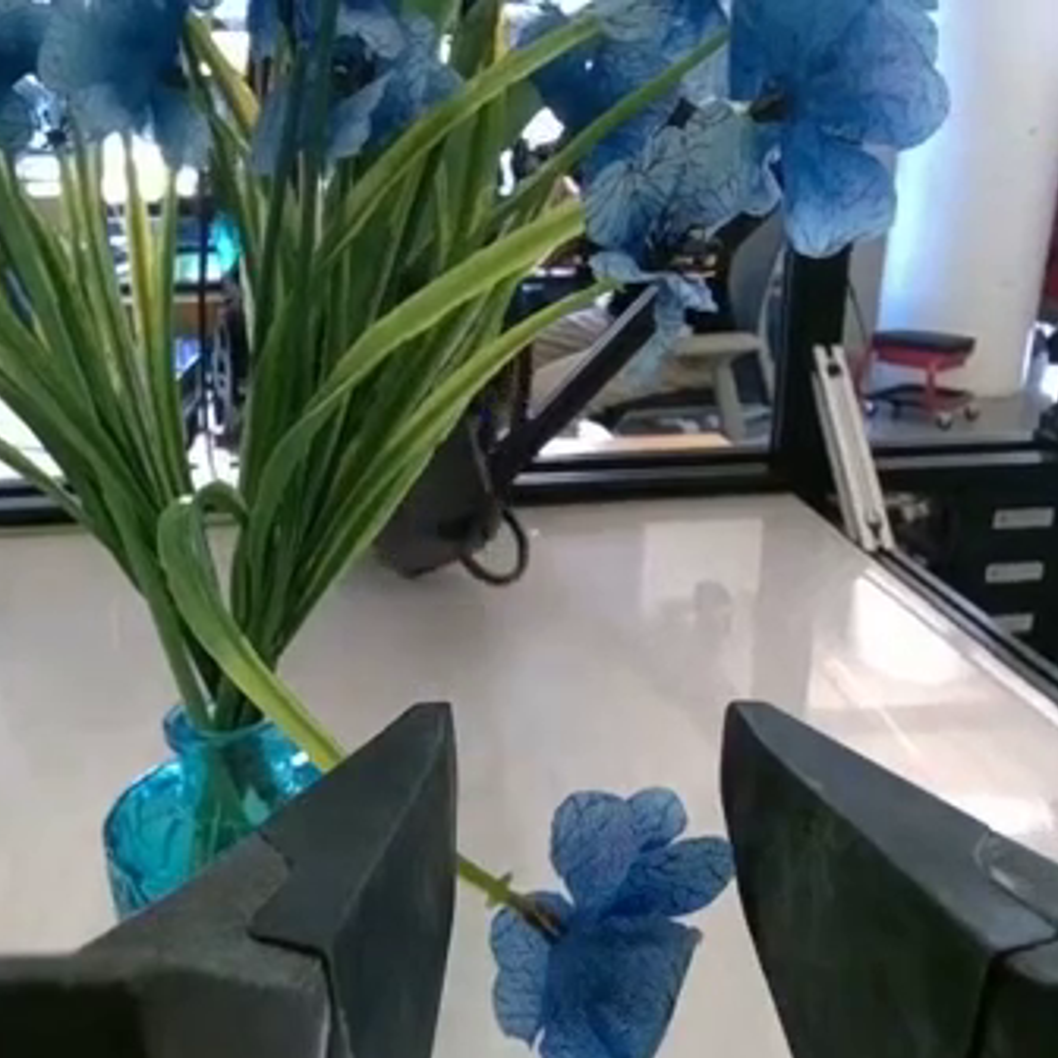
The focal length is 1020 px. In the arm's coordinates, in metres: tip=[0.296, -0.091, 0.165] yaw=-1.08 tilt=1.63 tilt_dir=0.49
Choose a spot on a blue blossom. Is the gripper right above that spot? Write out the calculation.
Blue blossom: pixel (839, 80)
Going straight down, the gripper lands: below the image
Gap right in the image ≈ 0.030 m
Gap up in the image ≈ 0.034 m
Image right, in the arm's axes = (cos(yaw), sin(yaw)) = (cos(-1.08), sin(-1.08)) = (0.471, -0.882)
Image up, in the arm's axes = (-sin(yaw), cos(yaw)) = (0.882, 0.471)
Move = gap right × image right + gap up × image up = 0.030 × (0.471, -0.882) + 0.034 × (0.882, 0.471) = (0.044, -0.010) m
New position = tip + move = (0.296, -0.091) + (0.044, -0.010) = (0.340, -0.101) m
Length of the move = √(0.044² + (-0.010)²) = 0.045 m
Lined up (within 0.02 m)? 0.045 ≥ 0.02, so no
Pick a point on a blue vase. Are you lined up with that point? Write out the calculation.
Blue vase: pixel (209, 798)
Going straight down, the gripper lands: below the image
Gap right in the image ≈ -0.075 m
Gap up in the image ≈ 0.108 m
Image right, in the arm's axes = (cos(yaw), sin(yaw)) = (cos(-1.08), sin(-1.08)) = (0.471, -0.882)
Image up, in the arm's axes = (-sin(yaw), cos(yaw)) = (0.882, 0.471)
Move = gap right × image right + gap up × image up = -0.075 × (0.471, -0.882) + 0.108 × (0.882, 0.471) = (0.060, 0.117) m
New position = tip + move = (0.296, -0.091) + (0.060, 0.117) = (0.356, 0.026) m
Length of the move = √(0.060² + 0.117²) = 0.131 m
Lined up (within 0.02 m)? 0.131 ≥ 0.02, so no
